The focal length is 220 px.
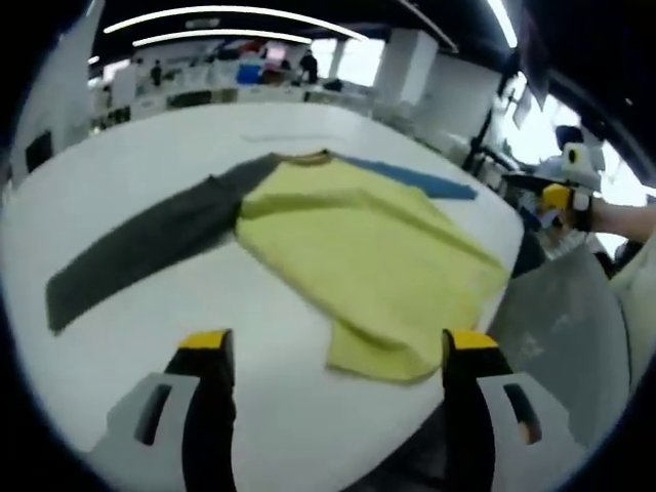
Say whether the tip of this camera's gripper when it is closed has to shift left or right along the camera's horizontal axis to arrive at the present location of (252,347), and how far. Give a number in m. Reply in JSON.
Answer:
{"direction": "left", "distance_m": 0.061}

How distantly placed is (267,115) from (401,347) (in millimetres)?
795

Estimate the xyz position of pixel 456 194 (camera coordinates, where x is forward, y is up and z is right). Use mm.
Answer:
(480, 112, 300)

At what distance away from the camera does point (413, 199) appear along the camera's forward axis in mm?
387

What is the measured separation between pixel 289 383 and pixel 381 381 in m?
0.071

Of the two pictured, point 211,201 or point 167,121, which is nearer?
point 211,201

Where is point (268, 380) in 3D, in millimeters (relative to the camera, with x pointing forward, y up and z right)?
(126, -101, -49)

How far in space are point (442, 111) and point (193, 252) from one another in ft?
18.190

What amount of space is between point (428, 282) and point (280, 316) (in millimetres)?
169

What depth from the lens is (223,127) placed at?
0.497 m

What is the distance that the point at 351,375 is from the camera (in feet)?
0.468

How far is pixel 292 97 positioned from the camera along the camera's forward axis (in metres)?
2.114

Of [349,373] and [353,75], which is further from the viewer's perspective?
[353,75]

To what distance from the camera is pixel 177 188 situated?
25.8cm

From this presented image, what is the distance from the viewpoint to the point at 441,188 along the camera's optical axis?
0.481 m

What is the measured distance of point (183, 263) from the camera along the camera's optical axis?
0.177m

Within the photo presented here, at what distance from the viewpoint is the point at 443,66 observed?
136.12 inches

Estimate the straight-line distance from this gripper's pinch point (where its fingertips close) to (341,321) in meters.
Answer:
0.055

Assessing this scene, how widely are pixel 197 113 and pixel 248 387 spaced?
0.898 m

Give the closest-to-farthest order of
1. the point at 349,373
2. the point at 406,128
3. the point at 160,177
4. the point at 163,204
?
the point at 349,373
the point at 163,204
the point at 160,177
the point at 406,128

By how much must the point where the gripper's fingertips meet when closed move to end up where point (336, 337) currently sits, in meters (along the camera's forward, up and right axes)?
(0.039, -0.029, 0.002)

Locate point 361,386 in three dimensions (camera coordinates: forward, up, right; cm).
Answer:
(13.7, -11.2, 1.9)

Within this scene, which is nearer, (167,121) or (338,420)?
(338,420)

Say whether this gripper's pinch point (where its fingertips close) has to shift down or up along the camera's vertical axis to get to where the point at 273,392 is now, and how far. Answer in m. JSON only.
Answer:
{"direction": "down", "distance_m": 0.057}

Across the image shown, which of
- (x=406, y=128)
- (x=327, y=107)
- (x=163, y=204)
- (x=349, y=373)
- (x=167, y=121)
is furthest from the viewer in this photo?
(x=406, y=128)

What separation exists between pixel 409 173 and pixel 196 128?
0.600 m

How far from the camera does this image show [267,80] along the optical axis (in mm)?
1872
